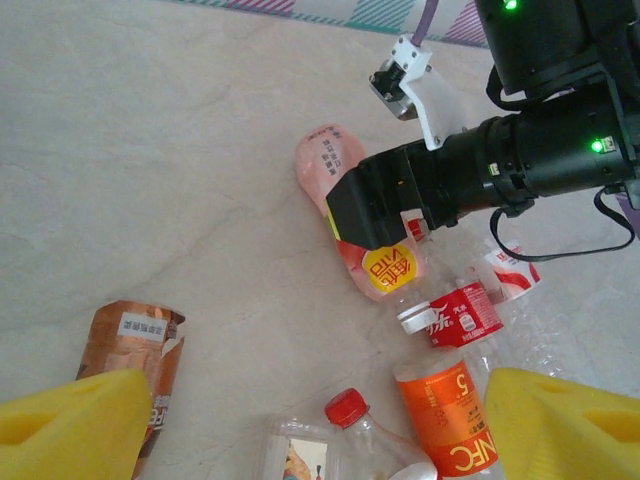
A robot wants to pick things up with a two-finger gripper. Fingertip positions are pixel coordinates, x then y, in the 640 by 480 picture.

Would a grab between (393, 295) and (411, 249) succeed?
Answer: No

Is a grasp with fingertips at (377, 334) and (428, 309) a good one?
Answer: Yes

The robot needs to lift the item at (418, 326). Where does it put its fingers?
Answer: [[393, 301], [415, 344]]

